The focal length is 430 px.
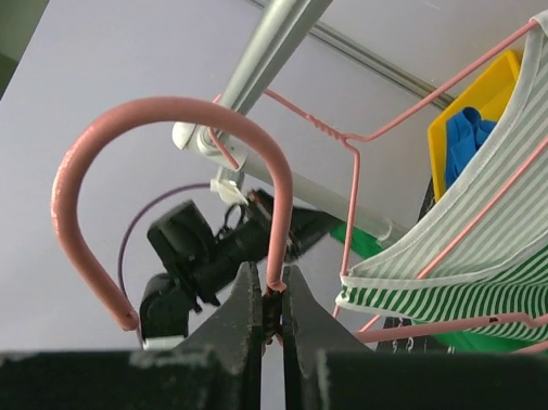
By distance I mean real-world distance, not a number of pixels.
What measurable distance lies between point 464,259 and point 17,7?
2.44 metres

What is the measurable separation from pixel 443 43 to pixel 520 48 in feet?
0.50

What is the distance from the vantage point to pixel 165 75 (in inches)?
35.71

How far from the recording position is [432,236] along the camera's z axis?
35.1cm

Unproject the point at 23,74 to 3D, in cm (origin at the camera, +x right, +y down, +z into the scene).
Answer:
(-48.6, -25.3, 83.0)

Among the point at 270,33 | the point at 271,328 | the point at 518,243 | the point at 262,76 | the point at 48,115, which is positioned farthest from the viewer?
the point at 48,115

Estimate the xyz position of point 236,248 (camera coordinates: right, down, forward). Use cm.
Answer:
(-4.7, 5.5, 53.4)

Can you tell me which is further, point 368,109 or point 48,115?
point 368,109

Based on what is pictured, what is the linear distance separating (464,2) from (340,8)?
0.26 metres

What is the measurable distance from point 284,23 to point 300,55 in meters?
0.89

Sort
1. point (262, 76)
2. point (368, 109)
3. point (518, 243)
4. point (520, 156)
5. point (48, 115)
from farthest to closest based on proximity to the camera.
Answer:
point (368, 109), point (48, 115), point (518, 243), point (520, 156), point (262, 76)

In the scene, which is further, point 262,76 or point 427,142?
point 427,142

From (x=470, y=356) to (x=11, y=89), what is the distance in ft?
3.19

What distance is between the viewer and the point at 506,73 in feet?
2.94

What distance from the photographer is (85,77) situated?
0.86m

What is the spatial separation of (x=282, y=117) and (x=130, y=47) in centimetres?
35.3

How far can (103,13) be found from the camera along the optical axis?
881mm

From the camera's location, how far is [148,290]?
53.8cm

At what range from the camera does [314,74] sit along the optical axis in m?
1.01

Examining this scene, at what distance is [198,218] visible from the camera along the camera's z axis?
0.52 meters

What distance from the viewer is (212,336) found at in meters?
0.08

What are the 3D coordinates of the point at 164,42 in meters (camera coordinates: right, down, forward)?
(-0.233, -0.344, 0.912)

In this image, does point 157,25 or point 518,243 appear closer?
point 518,243
